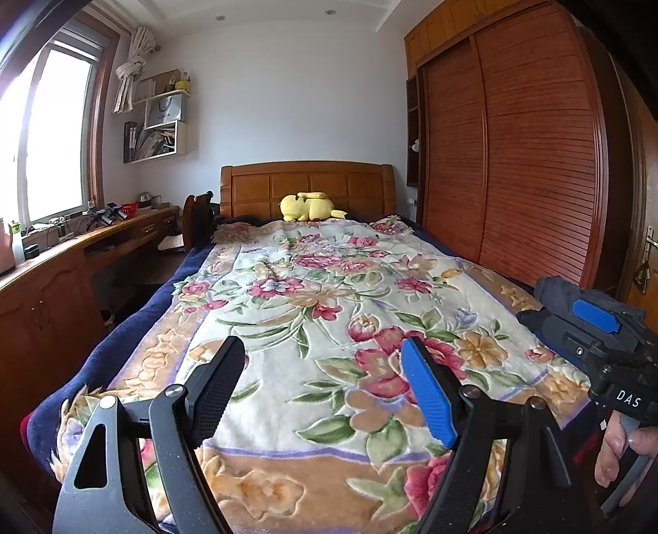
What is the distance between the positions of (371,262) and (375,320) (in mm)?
476

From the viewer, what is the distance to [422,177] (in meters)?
1.663

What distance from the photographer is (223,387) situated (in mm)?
90

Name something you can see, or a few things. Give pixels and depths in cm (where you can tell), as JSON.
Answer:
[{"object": "floral blanket", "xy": [312, 296], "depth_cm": 82.8}, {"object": "garment", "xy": [567, 294]}]

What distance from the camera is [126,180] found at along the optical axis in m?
1.494

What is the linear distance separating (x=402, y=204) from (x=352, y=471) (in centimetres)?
216.1

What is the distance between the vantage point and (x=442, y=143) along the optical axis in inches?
53.75

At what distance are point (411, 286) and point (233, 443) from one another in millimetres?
760

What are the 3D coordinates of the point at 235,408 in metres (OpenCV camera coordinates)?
(-0.160, 0.239, 0.399)

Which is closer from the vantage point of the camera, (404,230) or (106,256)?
(106,256)

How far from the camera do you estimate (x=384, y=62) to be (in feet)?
5.806

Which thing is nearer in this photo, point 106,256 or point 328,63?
point 106,256

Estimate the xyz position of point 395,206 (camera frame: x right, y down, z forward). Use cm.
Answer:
(62.3, -60.9, 205.6)

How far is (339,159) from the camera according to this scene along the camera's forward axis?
195.9 cm

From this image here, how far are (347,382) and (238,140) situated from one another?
6.585 ft

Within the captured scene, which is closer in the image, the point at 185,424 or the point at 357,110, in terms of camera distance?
the point at 185,424

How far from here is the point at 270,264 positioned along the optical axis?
111.4 cm

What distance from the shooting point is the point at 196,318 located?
68.5 cm
